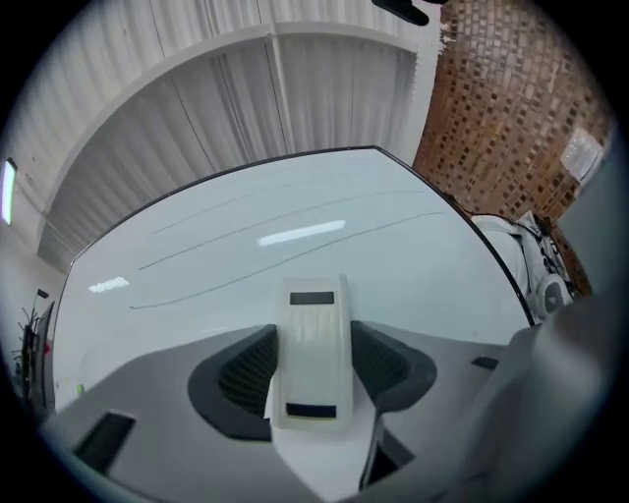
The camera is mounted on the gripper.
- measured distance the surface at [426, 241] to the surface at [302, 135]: 67.5 inches.
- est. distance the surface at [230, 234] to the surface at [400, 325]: 10.4 inches.
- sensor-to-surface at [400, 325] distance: 5.5 inches.
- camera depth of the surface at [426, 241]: 7.7 inches.
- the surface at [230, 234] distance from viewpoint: 8.5 inches.
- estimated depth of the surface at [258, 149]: 52.4 inches.
